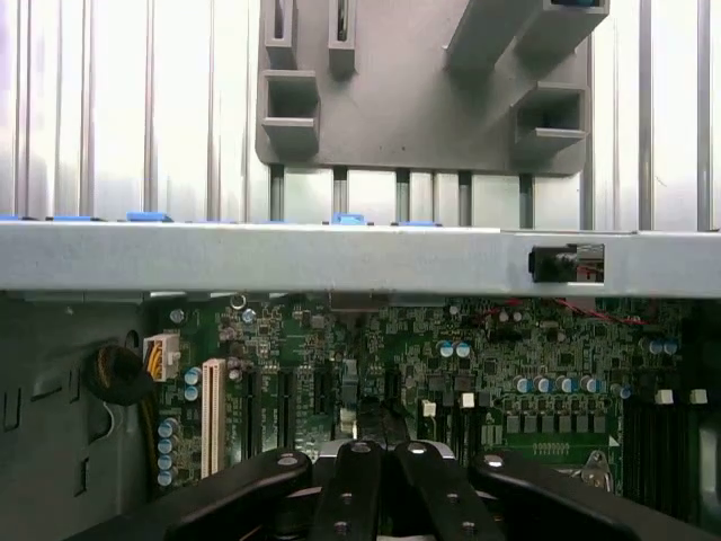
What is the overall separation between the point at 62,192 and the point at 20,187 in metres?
0.03

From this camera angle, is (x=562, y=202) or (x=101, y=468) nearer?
(x=101, y=468)

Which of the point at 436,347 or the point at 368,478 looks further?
the point at 436,347

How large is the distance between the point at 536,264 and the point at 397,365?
161 millimetres

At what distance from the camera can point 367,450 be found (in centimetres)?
10.8

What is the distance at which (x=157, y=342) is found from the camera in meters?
0.23

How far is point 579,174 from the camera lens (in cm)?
28.7

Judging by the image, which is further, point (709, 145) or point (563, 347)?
point (709, 145)

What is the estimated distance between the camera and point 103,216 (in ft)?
0.89

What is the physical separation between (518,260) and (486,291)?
0.038 ft

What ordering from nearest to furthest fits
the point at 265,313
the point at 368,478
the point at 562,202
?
the point at 368,478, the point at 265,313, the point at 562,202

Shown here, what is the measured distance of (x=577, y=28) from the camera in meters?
0.26

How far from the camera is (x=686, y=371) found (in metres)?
0.26

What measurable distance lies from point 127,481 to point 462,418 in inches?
7.36

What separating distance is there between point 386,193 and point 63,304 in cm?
18.4

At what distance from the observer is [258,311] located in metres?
0.26

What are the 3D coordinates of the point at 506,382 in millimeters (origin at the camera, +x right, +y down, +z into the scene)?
(87, 63, 262)

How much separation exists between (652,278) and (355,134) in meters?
0.20

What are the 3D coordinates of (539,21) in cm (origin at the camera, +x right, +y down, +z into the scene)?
(10.3, -14.6, 25.2)

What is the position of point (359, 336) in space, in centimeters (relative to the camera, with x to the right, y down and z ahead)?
(0.0, 3.5, 26.0)

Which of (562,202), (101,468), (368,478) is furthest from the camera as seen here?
(562,202)

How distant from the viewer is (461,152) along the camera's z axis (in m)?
0.28

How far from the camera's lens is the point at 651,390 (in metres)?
0.25
